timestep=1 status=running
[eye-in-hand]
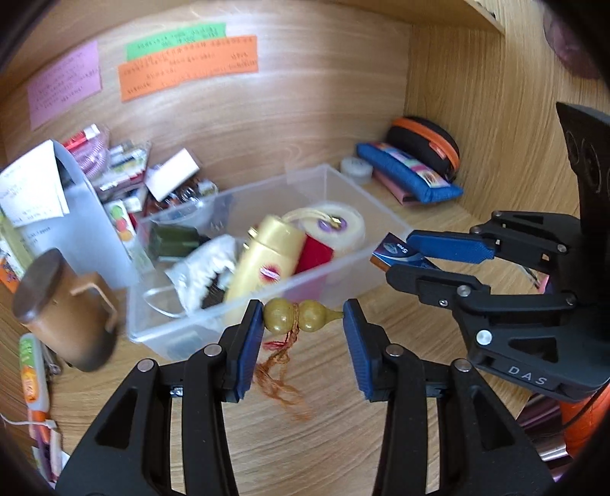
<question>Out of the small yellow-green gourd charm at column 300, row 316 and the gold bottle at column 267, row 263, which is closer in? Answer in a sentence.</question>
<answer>The small yellow-green gourd charm is nearer.</answer>
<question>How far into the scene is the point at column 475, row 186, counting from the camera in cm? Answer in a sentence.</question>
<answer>The camera is 33.5 cm from the point at column 475, row 186.</answer>
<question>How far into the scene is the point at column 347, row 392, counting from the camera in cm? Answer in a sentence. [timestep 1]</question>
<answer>Its depth is about 16.8 cm.</answer>
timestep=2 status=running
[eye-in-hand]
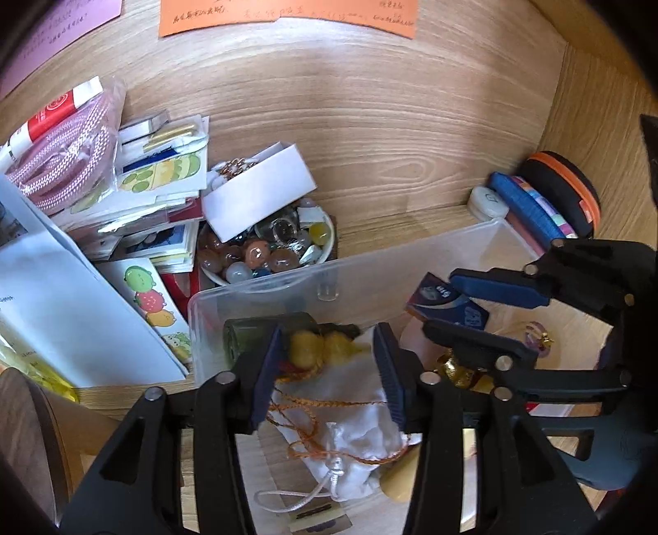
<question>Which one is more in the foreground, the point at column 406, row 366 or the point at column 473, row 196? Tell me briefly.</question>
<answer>Closer: the point at column 406, row 366</answer>
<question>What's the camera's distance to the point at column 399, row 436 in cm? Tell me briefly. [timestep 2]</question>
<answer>Approximately 9.4 cm.</answer>
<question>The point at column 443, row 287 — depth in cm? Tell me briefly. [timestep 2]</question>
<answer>Around 13.3 cm.</answer>
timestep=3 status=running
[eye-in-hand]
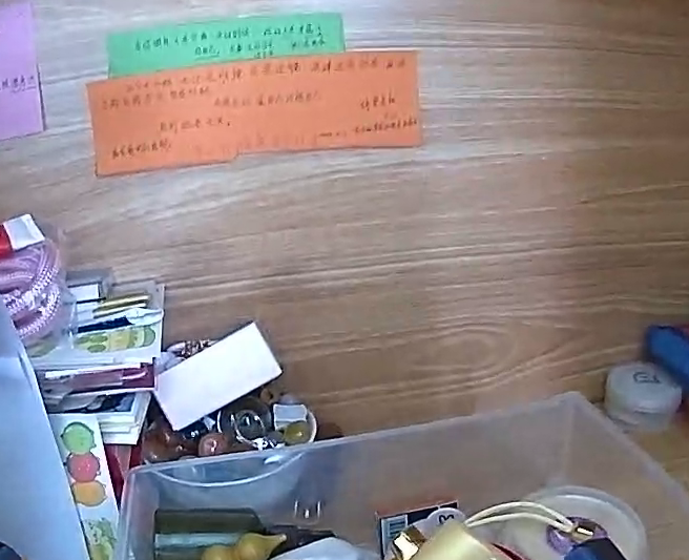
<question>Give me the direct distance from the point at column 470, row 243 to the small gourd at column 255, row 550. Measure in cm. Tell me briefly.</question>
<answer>Looks like 25.7 cm.</answer>
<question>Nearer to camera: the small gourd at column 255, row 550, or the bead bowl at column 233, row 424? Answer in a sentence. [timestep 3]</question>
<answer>The small gourd is in front.</answer>
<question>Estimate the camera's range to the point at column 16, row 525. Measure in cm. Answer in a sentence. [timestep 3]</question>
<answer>It's 29.5 cm away.</answer>
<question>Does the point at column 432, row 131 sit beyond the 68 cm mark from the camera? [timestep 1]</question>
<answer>no</answer>
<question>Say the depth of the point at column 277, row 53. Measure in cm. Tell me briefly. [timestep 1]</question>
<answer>About 26.5 cm from the camera.</answer>
